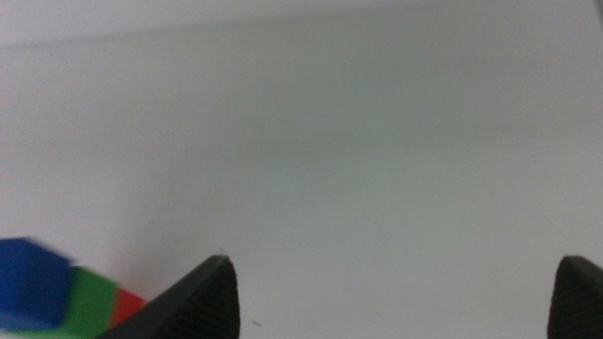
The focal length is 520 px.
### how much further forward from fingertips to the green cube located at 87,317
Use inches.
8.5 inches

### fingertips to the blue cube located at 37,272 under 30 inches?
Yes

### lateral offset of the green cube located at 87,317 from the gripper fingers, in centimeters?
21.2 centimeters left

